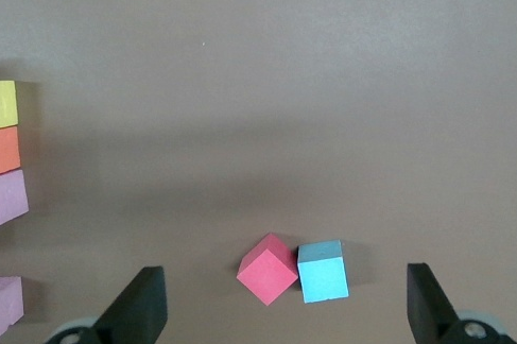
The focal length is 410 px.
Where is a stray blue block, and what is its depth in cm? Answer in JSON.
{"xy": [320, 259], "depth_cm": 55.7}
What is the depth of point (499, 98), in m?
0.586
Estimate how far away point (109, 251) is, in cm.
60.2
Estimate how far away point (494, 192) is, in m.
0.603
